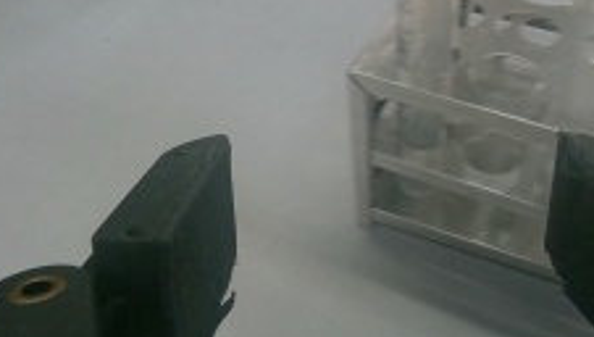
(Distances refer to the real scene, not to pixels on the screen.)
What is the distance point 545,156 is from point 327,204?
0.291ft

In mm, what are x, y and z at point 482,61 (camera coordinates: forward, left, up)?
(159, -53, 30)

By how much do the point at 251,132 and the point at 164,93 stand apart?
5.2 centimetres

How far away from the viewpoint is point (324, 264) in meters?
0.205

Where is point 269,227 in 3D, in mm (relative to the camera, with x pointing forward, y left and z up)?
(219, 10, -23)

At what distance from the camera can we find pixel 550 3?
17.7 centimetres

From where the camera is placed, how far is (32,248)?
22.4cm

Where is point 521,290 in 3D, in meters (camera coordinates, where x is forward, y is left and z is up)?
(0.189, -0.077, -0.042)

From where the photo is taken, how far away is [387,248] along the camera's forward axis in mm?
207

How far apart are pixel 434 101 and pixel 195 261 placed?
94 millimetres

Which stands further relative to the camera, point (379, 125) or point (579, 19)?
point (379, 125)

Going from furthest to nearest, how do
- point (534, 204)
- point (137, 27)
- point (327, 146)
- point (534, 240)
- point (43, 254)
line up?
1. point (137, 27)
2. point (327, 146)
3. point (43, 254)
4. point (534, 240)
5. point (534, 204)

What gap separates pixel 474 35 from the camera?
0.166 meters

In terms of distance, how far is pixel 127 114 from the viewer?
0.270 metres

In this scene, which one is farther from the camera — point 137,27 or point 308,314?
point 137,27

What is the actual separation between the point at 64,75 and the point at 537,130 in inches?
9.26

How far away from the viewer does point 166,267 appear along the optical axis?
7.3 centimetres

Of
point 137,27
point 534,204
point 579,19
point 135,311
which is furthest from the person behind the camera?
point 137,27

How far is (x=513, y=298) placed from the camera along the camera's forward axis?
0.188m

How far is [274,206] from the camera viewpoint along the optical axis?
0.225m

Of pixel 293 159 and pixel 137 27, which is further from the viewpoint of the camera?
pixel 137 27

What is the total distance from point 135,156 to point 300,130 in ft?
0.234

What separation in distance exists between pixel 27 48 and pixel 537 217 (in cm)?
26.9
